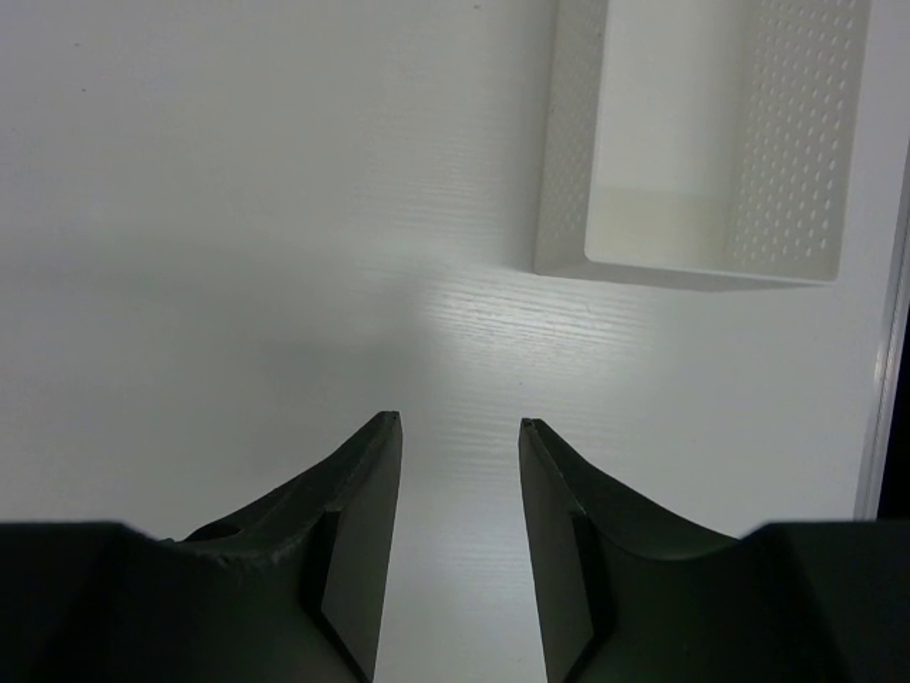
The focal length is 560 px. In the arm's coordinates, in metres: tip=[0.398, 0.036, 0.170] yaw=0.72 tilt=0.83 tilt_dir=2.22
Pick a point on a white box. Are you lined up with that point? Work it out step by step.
White box: at (700, 128)
Spot straight below the gripper: (432, 377)
Offset right in the image: about 0.164 m
Offset up in the image: about 0.151 m
Image right, in the arm's axes = (cos(yaw), sin(yaw)) = (cos(0.72), sin(0.72)) = (0.752, 0.659)
Image up, in the arm's axes = (-sin(yaw), cos(yaw)) = (-0.659, 0.752)
Move = offset right * image right + offset up * image up = 0.164 * (0.752, 0.659) + 0.151 * (-0.659, 0.752) = (0.024, 0.222) m
New position = tip + move = (0.398, 0.036) + (0.024, 0.222) = (0.422, 0.258) m
Length of the move = sqrt(0.024^2 + 0.222^2) = 0.223 m
Lined up (within 0.02 m)? 0.223 >= 0.02, so no
